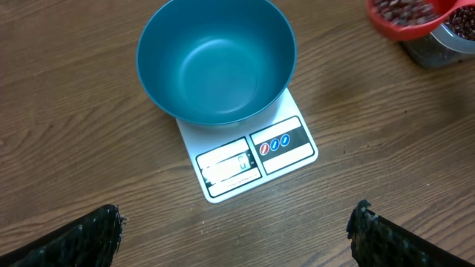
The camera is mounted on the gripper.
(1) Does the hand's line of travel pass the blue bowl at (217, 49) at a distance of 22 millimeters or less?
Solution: no
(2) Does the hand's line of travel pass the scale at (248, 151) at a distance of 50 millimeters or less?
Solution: no
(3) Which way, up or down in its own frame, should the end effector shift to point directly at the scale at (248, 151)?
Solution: down
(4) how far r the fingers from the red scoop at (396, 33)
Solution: about 21.2 centimeters
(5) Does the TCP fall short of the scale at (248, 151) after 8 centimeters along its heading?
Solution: yes
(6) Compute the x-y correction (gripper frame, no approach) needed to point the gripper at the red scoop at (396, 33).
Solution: 13.6 centimeters right, 6.0 centimeters up
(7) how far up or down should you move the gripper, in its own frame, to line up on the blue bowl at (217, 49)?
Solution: 3.3 centimeters up
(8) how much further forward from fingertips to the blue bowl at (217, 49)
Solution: about 26.2 centimeters
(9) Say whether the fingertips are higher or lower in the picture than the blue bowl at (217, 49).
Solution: lower
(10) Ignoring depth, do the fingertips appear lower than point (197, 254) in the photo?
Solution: no
